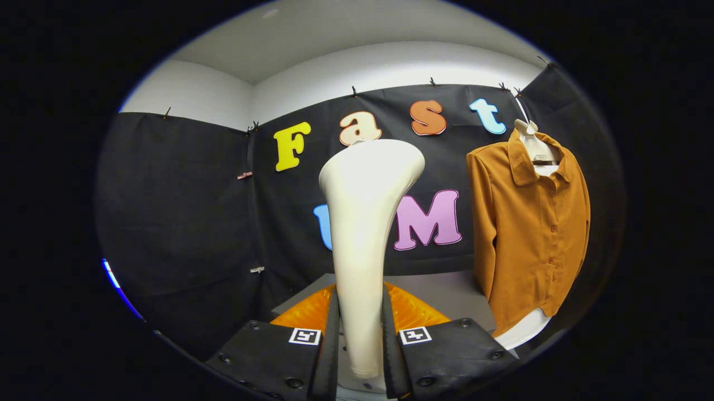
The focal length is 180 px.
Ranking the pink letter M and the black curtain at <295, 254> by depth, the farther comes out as the black curtain.
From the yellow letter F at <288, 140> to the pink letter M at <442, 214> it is 104.6 centimetres.
